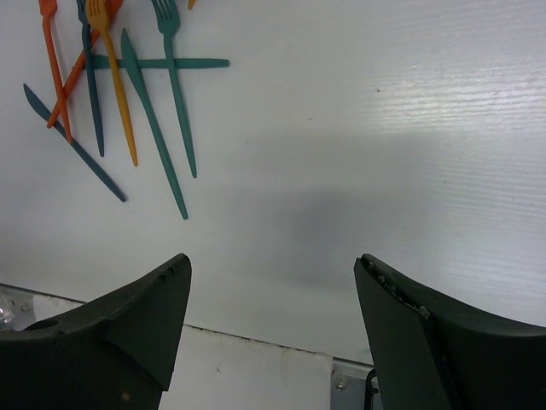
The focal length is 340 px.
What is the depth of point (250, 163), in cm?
30.1
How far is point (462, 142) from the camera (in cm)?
23.9
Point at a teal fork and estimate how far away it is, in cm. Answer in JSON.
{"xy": [165, 14], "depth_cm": 29.7}
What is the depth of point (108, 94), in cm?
34.1
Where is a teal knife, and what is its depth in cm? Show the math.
Position in the image: (128, 51)
Endpoints: (122, 35), (183, 218)
Apparent size = √((183 − 122)² + (218 − 35)²) = 193 px
Actual size ≈ 18.5 cm
Distance = focal length × actual size / apparent size = 340 × 18.5 / 193 = 32.6 cm
